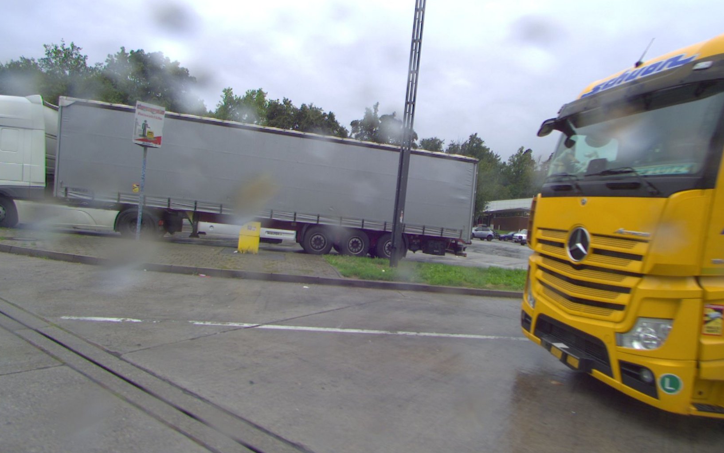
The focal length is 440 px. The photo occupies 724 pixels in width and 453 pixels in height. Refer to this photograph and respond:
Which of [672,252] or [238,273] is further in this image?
[238,273]

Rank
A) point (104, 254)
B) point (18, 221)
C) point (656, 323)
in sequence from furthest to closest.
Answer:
point (18, 221) > point (104, 254) > point (656, 323)

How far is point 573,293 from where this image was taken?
465 cm

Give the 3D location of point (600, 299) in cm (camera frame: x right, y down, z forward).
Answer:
(234, 69, 427)

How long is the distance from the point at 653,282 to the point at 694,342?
0.54 metres

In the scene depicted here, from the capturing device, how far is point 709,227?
350 cm

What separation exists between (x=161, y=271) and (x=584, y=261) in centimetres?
781

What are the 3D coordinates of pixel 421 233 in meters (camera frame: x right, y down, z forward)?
(2.12, 0.24, 15.56)

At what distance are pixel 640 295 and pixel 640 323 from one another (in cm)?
23

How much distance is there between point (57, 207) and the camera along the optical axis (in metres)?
13.2

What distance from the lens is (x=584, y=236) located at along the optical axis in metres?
4.55

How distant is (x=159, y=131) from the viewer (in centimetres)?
1117

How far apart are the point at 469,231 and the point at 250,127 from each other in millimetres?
35672

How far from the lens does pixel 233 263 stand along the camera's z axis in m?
9.98

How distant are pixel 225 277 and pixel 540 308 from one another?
20.5ft

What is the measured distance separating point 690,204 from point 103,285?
7880 mm

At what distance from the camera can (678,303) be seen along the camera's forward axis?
3.60 m

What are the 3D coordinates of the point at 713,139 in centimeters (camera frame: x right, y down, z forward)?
(330, -79, 409)

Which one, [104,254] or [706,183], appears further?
[104,254]

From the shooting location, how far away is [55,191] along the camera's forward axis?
43.3ft

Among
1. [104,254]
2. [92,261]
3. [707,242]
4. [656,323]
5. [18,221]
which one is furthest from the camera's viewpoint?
[18,221]

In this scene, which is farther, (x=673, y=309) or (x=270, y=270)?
(x=270, y=270)

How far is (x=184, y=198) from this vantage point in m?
13.9
